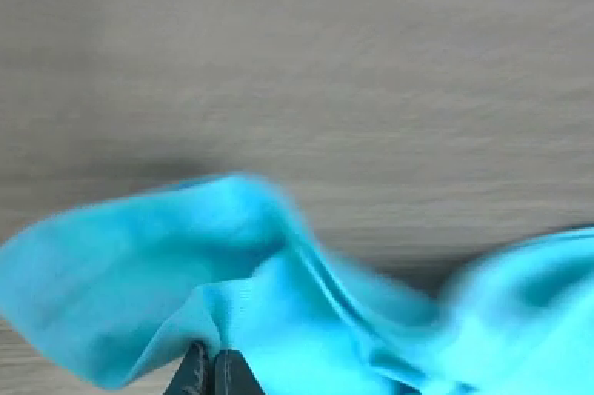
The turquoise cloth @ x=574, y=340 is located 0.16 metres from the end effector's fingertips.
